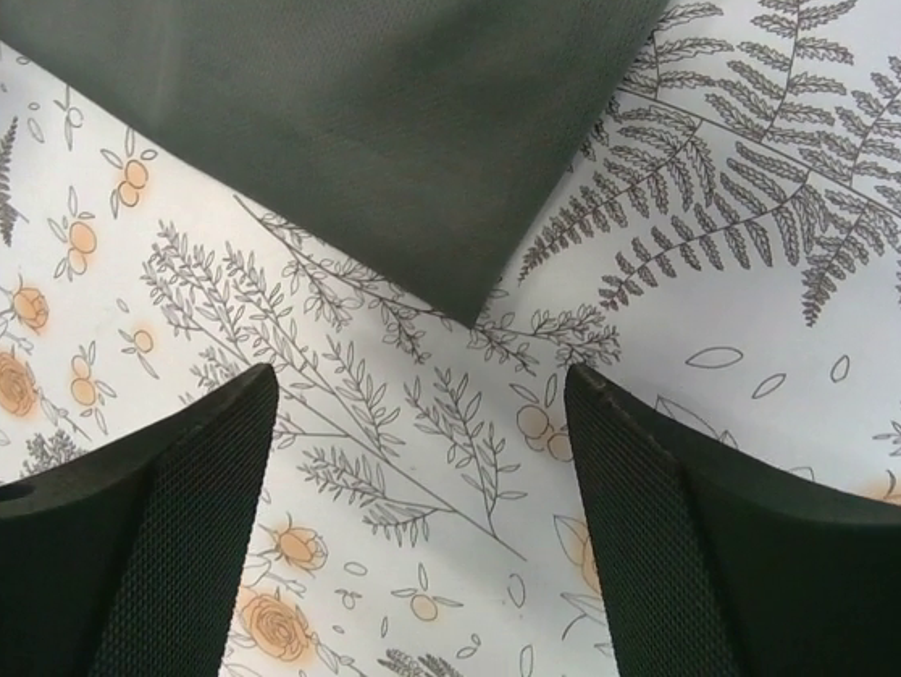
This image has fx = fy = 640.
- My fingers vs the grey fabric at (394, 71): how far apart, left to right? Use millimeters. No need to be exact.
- 7 millimeters left.
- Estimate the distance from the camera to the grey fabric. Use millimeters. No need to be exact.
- Roughly 167 millimeters.
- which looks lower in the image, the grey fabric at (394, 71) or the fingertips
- The fingertips.
